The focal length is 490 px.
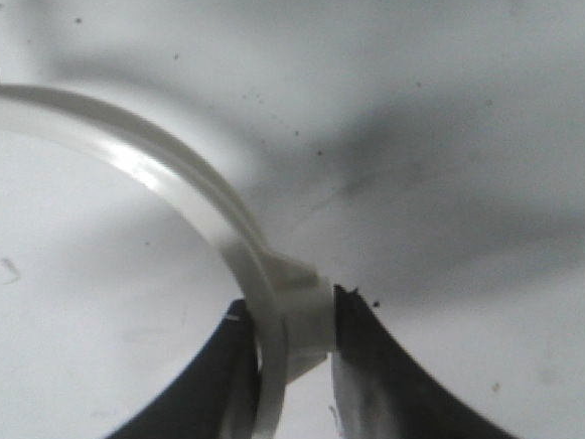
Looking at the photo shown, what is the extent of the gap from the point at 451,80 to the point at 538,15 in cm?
2.7

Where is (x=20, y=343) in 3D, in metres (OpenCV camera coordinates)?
(-0.084, 0.038, 0.156)

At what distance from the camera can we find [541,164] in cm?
14.6

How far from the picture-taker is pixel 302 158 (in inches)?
5.52

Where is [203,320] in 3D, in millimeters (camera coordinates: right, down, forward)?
(-28, 32, 157)

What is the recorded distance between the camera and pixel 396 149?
0.463 feet

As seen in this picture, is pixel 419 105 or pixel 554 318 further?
pixel 554 318

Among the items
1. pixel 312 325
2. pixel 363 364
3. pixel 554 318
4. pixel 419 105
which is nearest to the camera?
pixel 363 364

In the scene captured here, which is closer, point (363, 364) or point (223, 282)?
point (363, 364)

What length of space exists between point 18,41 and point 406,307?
0.133 metres

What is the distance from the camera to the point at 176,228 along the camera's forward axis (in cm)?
14.5

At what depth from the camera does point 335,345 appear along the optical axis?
0.093m

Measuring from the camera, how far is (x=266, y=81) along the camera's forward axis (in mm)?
131

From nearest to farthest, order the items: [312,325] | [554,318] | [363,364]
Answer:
1. [363,364]
2. [312,325]
3. [554,318]

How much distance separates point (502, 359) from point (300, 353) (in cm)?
9.3

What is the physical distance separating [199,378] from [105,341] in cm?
8.8

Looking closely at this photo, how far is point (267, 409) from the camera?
99 mm

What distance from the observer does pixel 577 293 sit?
16.4 centimetres

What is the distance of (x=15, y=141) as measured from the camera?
13.2 centimetres

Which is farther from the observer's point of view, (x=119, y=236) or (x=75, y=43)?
(x=119, y=236)

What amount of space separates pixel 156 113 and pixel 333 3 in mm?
54

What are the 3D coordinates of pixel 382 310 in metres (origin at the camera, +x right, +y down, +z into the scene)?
(0.029, 0.029, 0.161)

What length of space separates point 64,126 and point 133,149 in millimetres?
13
